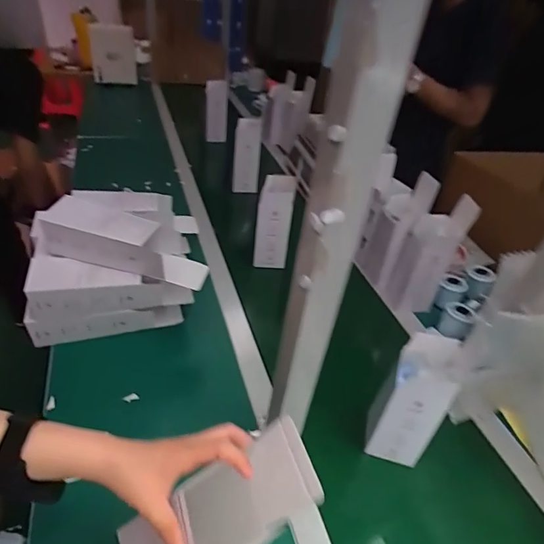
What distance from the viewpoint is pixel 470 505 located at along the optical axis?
69.1 centimetres

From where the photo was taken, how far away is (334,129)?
11.65 inches

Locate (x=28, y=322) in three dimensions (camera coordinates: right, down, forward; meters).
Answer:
(-0.379, 0.079, 0.629)

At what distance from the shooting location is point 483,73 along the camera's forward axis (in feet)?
3.345

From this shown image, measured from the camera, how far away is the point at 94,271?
0.654 metres

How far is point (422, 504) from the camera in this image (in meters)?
0.765

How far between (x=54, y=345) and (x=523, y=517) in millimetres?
792

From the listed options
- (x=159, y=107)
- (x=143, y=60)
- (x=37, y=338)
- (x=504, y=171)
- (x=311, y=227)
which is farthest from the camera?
(x=143, y=60)

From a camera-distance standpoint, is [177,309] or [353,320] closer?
[177,309]

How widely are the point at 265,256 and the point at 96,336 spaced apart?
38.2 centimetres

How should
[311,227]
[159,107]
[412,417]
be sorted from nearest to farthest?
[311,227], [412,417], [159,107]

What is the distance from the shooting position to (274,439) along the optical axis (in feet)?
1.183

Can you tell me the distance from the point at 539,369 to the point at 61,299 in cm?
68.6

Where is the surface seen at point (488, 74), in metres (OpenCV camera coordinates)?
(0.550, -0.501, 1.025)

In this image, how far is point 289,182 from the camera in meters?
0.823

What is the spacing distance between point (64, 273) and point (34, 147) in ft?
3.298

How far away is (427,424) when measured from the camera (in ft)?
1.720

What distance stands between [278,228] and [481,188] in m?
0.773

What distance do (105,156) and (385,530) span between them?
1266 mm

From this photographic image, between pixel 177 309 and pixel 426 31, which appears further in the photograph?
pixel 426 31

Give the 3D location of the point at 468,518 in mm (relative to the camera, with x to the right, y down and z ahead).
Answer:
(339, 425, 696)

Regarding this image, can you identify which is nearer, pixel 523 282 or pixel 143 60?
pixel 523 282

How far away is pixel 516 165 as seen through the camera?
47.99 inches
